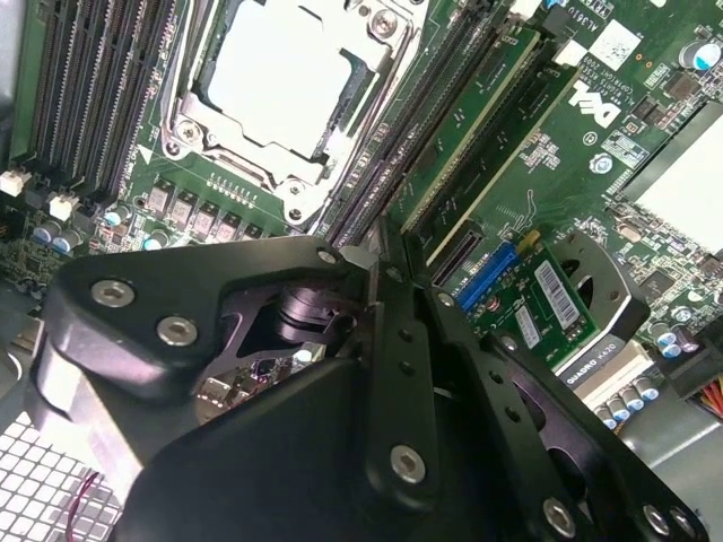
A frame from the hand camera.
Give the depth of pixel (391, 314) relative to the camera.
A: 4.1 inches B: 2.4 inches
A: 4.1 inches

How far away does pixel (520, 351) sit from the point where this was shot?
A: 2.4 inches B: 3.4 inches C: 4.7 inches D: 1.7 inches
C: 4.7 inches

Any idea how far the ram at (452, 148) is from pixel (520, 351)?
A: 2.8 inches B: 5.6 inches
A: 2.8 inches

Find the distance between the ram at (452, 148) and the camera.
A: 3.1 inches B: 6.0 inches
B: 6.0 inches

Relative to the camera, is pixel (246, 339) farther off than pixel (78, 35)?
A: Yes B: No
B: No

